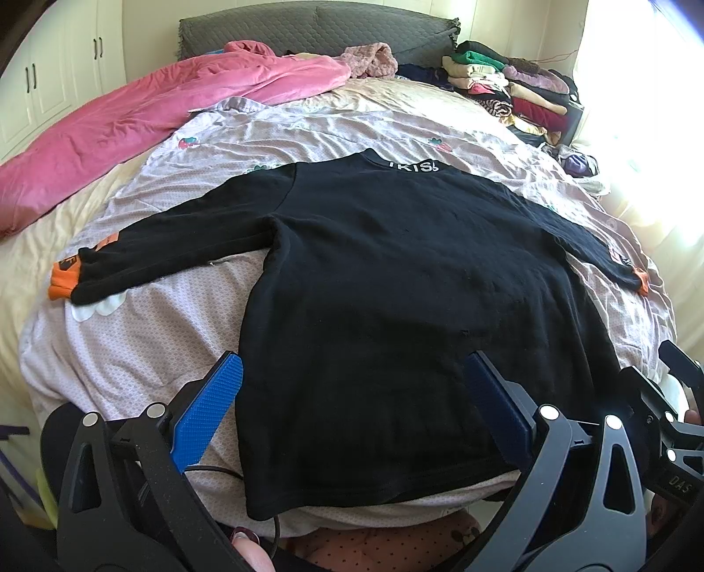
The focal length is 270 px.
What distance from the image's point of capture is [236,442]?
0.160 meters

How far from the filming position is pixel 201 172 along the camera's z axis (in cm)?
37.2

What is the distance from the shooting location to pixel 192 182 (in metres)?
0.351

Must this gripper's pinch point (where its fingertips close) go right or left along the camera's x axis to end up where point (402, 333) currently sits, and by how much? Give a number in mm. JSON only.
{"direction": "right", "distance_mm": 43}

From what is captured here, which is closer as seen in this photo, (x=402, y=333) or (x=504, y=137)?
(x=402, y=333)

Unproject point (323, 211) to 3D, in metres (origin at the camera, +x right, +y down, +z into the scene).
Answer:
(-0.033, -0.081, 0.313)

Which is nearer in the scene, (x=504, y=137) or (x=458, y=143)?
(x=458, y=143)

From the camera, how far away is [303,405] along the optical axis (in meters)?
0.182

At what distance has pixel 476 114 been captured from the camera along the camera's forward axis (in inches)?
37.65

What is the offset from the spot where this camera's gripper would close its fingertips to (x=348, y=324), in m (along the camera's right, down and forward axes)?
(-0.002, 0.001, 0.089)

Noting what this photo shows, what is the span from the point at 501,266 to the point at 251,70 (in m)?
0.959

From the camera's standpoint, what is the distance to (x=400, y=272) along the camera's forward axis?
25.9 cm

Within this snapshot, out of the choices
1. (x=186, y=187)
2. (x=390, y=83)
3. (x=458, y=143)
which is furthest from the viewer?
(x=390, y=83)

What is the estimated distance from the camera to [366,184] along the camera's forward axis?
14.25 inches

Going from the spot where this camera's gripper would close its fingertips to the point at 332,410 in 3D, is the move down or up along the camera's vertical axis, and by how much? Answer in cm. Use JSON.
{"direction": "down", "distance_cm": 6.0}

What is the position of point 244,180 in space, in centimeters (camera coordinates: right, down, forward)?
(-14.6, -13.6, 33.2)

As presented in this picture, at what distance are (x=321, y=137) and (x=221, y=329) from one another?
16.28 inches

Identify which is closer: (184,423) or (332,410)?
(184,423)

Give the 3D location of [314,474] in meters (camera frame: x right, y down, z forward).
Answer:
(-0.026, 0.137, 0.155)

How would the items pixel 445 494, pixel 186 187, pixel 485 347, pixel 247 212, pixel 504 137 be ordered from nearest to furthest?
pixel 445 494 → pixel 485 347 → pixel 247 212 → pixel 186 187 → pixel 504 137

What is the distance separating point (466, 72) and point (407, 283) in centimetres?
185.3

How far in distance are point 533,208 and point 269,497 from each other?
0.551 metres

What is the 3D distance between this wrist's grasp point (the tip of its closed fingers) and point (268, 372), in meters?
0.091

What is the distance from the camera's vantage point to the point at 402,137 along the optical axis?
0.518 metres

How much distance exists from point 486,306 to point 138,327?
1.105 feet

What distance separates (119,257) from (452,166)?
0.528 m

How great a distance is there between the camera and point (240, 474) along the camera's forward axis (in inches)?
5.78
